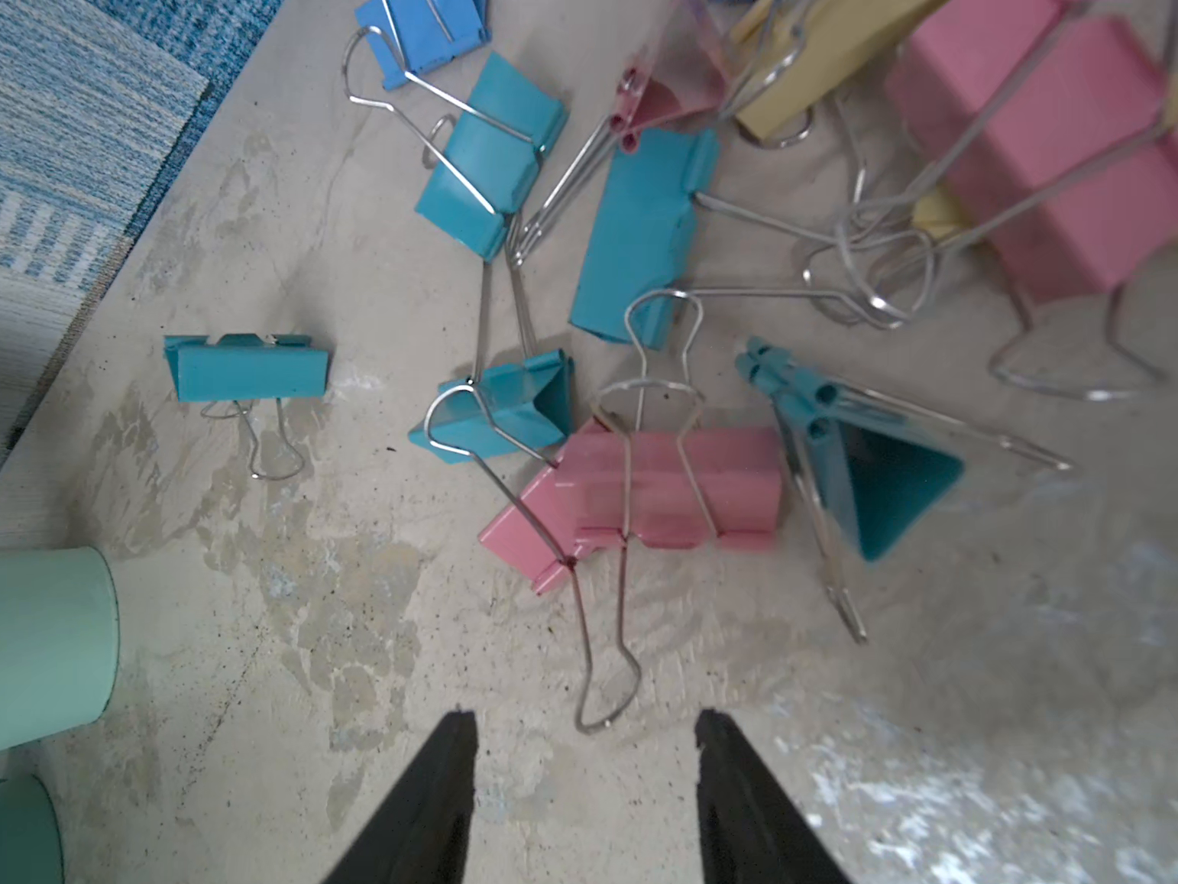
<question>the teal binder clip near 642,237 how wide
Answer in a sentence.</question>
<answer>That'd be about 2.6 cm.</answer>
<question>Depth of the pink folding binder clip near 1085,106 from the viewer? Tell me briefly.</question>
<answer>Looks like 8.4 cm.</answer>
<question>Please give distance of the pink folding binder clip near 1085,106 from the teal binder clip near 642,237. Tell me briefly.</question>
<answer>Roughly 8.4 cm in a straight line.</answer>
